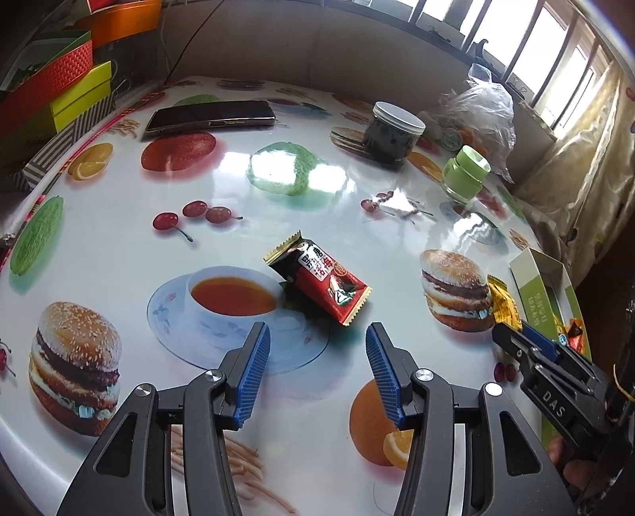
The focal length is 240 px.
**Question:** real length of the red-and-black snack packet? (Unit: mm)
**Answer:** 62 mm.

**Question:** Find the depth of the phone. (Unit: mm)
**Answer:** 229 mm.

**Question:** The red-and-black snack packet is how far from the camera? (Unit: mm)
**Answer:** 140 mm.

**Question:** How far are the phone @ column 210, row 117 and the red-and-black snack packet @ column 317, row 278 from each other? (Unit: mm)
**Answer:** 238 mm.

